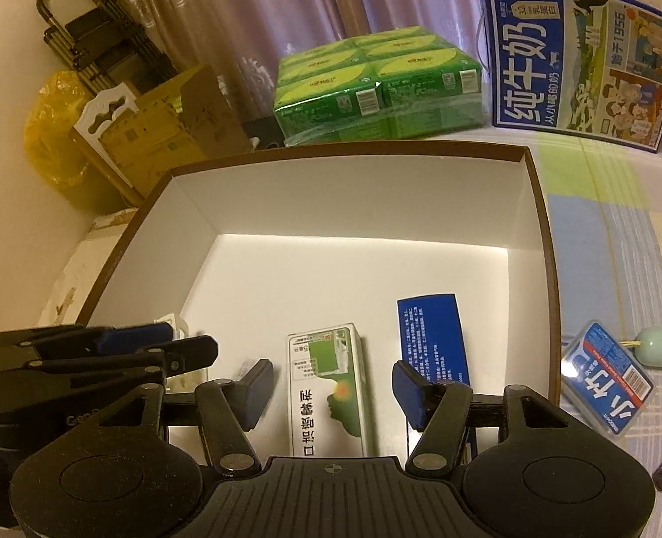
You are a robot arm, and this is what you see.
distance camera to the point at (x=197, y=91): 85.4 centimetres
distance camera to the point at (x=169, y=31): 119.4 centimetres
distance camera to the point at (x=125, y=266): 27.6 centimetres
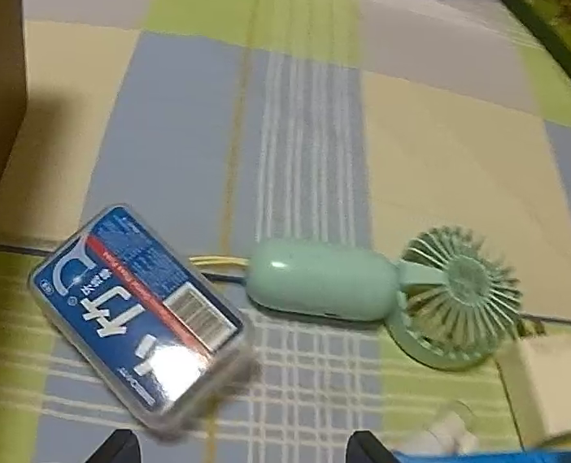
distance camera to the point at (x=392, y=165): 35.5 centimetres
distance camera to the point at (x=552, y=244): 35.3 centimetres
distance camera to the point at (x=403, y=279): 26.9 centimetres
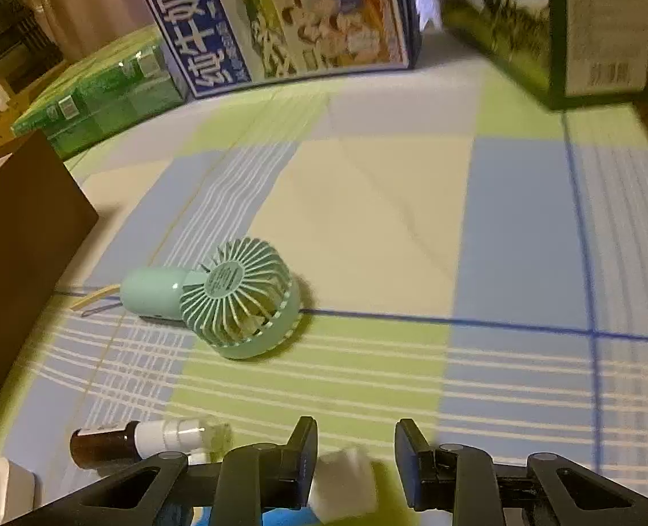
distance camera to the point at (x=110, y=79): 47.8 centimetres
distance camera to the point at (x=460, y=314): 21.5 centimetres
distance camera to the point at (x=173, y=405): 22.5 centimetres
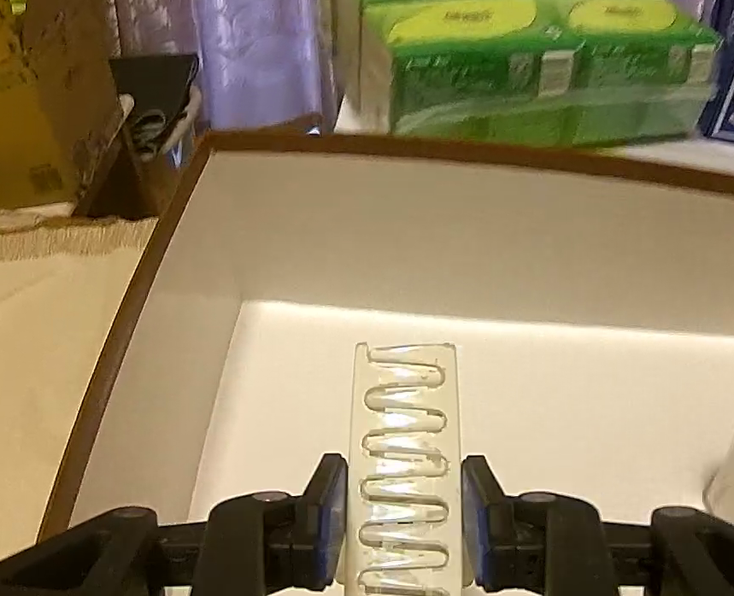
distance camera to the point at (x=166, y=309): 24.5 centimetres
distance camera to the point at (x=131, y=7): 140.7 centimetres
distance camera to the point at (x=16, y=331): 70.5 centimetres
